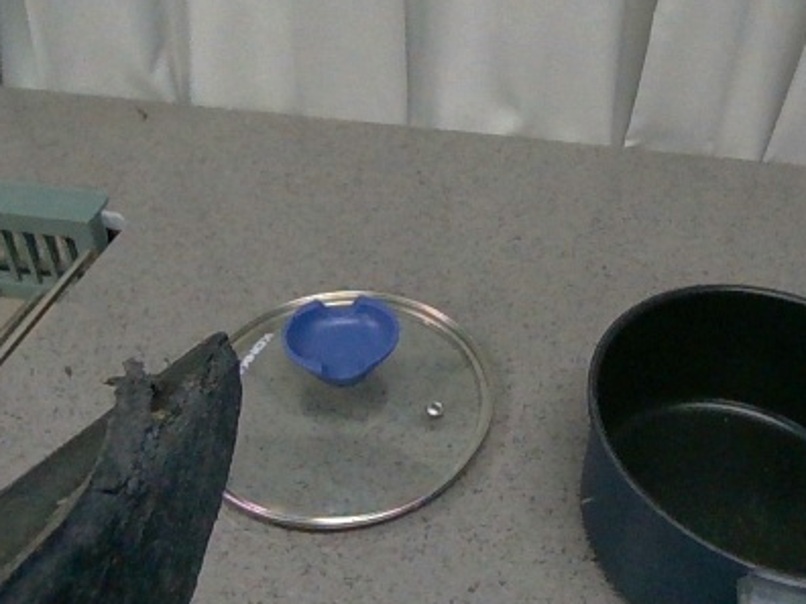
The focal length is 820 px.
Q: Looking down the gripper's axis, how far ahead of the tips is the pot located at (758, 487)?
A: 217 mm.
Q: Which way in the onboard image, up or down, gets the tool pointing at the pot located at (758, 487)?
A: Down.
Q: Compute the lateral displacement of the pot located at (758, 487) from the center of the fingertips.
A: Right: 126 mm.
